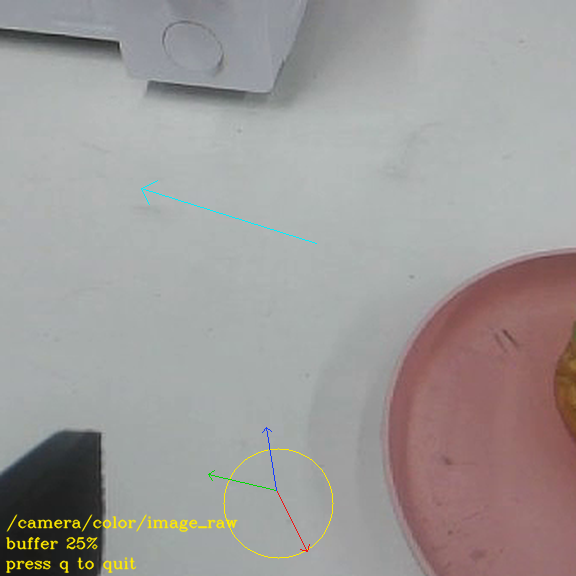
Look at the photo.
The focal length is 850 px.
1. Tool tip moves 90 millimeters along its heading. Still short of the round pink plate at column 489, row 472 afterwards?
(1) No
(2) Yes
2
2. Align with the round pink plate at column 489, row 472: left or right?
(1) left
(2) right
2
